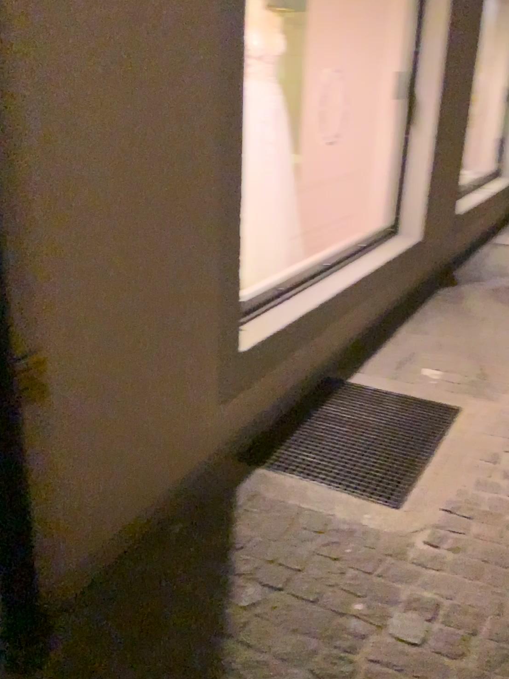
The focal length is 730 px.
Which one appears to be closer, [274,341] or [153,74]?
[153,74]

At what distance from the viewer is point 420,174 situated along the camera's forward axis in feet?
15.5

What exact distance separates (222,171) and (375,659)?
1549 millimetres

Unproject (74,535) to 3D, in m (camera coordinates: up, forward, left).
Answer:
(-0.55, 2.03, 0.50)

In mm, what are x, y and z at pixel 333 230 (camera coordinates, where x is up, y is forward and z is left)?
(622, 4213, -452)

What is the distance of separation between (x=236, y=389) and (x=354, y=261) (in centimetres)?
154

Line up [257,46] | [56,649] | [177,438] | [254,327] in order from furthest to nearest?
1. [257,46]
2. [254,327]
3. [177,438]
4. [56,649]

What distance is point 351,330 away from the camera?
3.92 meters

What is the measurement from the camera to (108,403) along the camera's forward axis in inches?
81.3

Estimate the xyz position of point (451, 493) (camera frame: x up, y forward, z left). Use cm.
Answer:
(-54, 254, -69)

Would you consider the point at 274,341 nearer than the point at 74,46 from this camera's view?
No

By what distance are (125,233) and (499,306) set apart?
10.6 feet

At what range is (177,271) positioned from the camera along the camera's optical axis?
2.30m

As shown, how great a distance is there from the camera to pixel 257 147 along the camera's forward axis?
4546 mm

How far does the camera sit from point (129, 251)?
203 centimetres

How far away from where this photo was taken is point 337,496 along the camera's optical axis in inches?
98.8

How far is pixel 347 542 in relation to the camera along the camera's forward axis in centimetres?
226

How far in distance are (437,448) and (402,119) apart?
2441mm

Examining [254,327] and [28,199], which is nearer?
[28,199]

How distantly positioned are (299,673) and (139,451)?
829mm

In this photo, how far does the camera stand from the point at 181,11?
207 centimetres

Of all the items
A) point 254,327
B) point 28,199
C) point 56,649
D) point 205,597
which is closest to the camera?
point 28,199

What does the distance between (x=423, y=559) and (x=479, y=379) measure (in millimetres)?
1525
